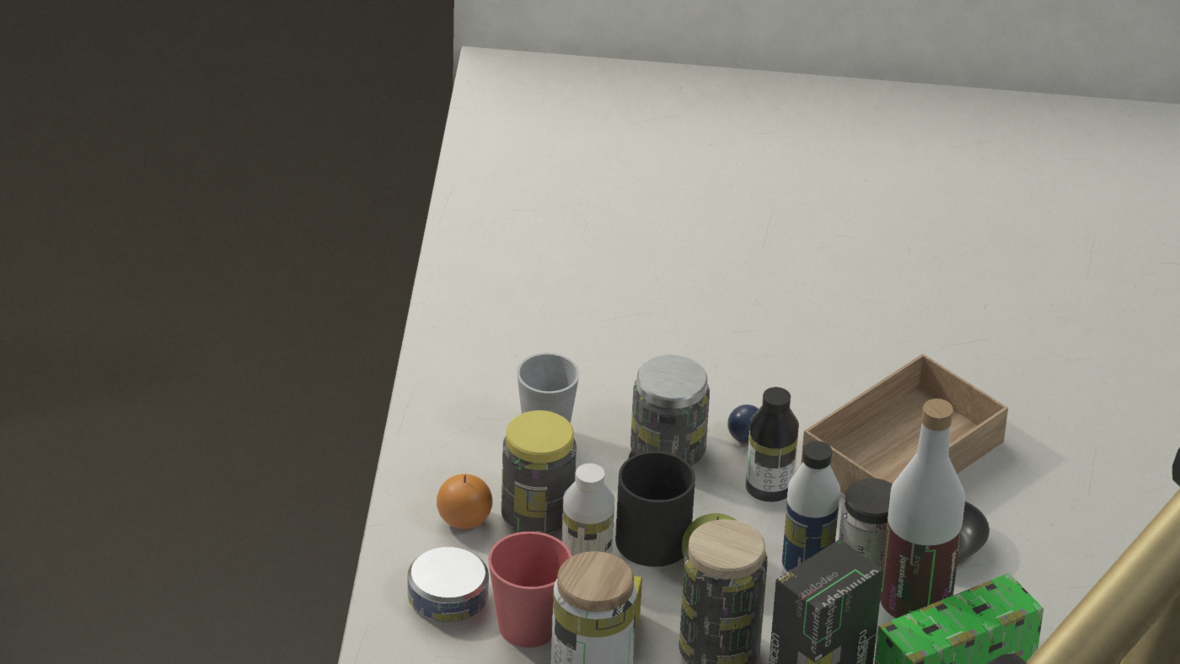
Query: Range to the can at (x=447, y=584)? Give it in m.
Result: 4.20
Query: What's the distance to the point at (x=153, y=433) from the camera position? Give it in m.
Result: 5.47
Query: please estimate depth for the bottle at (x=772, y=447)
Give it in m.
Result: 4.31
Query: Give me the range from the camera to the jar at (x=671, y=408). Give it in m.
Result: 4.34
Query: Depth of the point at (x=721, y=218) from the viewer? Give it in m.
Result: 4.75
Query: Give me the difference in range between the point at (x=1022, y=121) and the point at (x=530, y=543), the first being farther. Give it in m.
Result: 0.74
